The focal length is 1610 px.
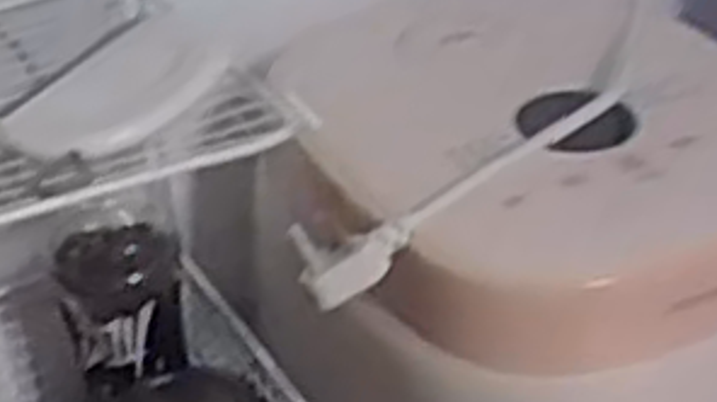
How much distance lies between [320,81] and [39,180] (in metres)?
0.198

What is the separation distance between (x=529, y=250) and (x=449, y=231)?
0.115ft

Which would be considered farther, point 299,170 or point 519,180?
point 299,170

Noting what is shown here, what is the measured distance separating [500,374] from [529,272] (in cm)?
4.5

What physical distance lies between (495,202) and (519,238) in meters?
0.019

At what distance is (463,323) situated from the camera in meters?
0.685

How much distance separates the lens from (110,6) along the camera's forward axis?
0.768 metres

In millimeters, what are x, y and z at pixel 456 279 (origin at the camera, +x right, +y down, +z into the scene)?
(41, 33, 681)

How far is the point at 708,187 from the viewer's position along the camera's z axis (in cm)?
72.3

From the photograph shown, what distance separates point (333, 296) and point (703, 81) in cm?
21.5

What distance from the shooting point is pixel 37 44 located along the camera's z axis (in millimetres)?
757

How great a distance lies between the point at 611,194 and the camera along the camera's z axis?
71.3 cm

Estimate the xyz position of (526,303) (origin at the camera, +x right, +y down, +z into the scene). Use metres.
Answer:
(0.070, 0.043, 0.680)

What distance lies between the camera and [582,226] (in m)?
0.697

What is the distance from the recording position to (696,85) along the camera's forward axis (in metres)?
0.762

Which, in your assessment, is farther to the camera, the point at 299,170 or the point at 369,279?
the point at 299,170

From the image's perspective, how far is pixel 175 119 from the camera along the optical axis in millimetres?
648

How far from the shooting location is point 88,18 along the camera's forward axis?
2.485 feet

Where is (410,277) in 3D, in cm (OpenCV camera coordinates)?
(2.2, 3.2, 67.7)

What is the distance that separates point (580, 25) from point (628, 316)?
209mm
